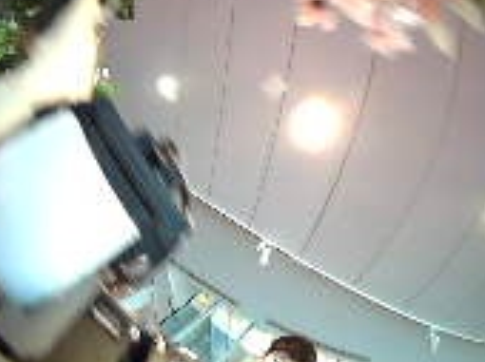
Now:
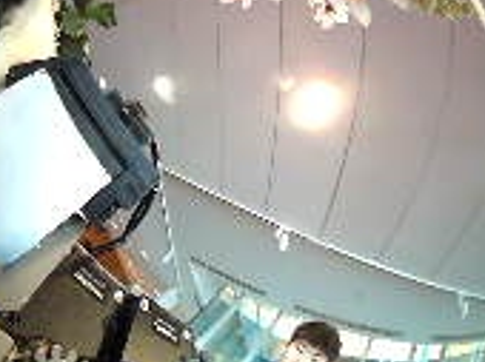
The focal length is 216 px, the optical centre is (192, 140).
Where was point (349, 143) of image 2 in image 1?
[343, 167]
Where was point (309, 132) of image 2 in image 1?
[305, 150]
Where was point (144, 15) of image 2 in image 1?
[158, 11]
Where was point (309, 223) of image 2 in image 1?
[292, 240]
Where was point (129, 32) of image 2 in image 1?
[143, 26]
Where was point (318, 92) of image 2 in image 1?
[318, 112]
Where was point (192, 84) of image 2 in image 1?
[196, 85]
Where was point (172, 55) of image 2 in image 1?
[180, 54]
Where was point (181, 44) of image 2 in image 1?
[191, 45]
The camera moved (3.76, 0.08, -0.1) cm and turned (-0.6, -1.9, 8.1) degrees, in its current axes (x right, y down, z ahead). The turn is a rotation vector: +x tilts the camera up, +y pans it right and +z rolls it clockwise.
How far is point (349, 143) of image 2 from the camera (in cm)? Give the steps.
Same point in image 1: (343, 167)
Lens distortion: too large to triangulate
Depth by eye ≈ 132.1 cm
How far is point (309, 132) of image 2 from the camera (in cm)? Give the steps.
Same point in image 1: (305, 150)
Lens distortion: too large to triangulate
Depth by eye ≈ 151.8 cm
